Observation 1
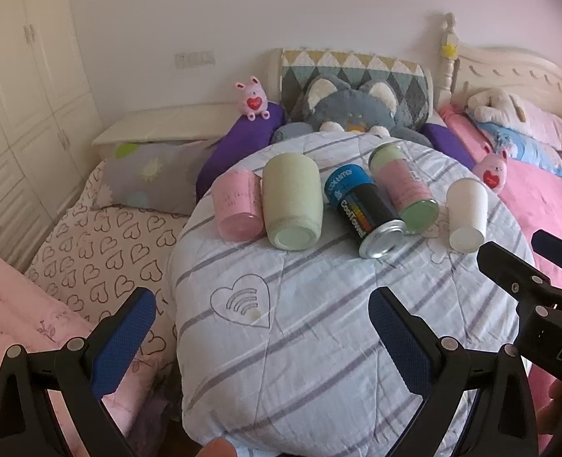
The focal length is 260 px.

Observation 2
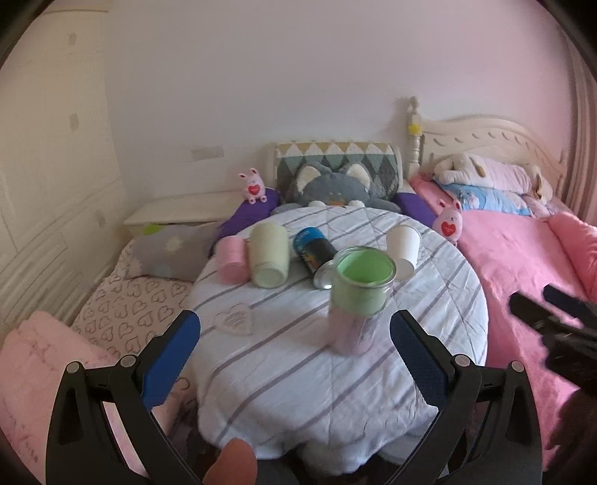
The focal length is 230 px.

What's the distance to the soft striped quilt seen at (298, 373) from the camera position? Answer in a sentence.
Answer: Seen from the camera, the soft striped quilt seen at (298, 373) lies at a depth of 25.5 cm.
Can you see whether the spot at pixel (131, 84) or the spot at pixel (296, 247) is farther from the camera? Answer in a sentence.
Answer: Between the spot at pixel (131, 84) and the spot at pixel (296, 247), the one lying at greater depth is the spot at pixel (131, 84).
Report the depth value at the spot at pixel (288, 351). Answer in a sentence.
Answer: Looking through the camera, the spot at pixel (288, 351) is about 28.2 cm away.
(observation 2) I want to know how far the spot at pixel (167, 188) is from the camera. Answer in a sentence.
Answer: The estimated depth of the spot at pixel (167, 188) from the camera is 158.1 cm.
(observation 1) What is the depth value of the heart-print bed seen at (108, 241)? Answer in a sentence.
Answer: The distance between the lens and the heart-print bed seen at (108, 241) is 87.9 cm.
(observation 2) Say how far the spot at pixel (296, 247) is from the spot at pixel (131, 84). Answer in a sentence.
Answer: The Euclidean distance from the spot at pixel (296, 247) to the spot at pixel (131, 84) measures 189.2 cm.
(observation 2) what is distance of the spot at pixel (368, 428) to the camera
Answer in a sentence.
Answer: From the lens, the spot at pixel (368, 428) is about 19.1 cm away.
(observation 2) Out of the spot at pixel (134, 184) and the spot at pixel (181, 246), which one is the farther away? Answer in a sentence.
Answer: Of the spot at pixel (134, 184) and the spot at pixel (181, 246), the more remote from the camera is the spot at pixel (134, 184).
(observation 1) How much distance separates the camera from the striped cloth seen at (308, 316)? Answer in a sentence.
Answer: The camera is separated from the striped cloth seen at (308, 316) by 24.7 cm.
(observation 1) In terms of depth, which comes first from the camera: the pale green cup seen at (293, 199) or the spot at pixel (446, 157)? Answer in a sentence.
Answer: Between the pale green cup seen at (293, 199) and the spot at pixel (446, 157), the one more in the foreground is the pale green cup seen at (293, 199).
